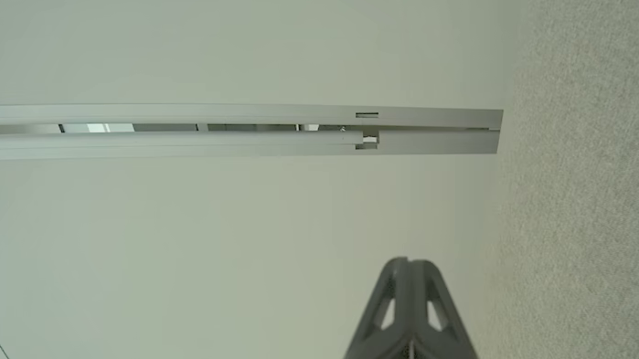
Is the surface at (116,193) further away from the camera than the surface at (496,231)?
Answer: yep
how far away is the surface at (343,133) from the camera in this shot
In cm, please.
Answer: Looks like 73.6 centimeters.
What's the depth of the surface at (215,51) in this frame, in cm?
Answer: 70.4 centimeters.
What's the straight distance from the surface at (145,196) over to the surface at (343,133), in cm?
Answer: Around 32.8 centimeters, point to point.
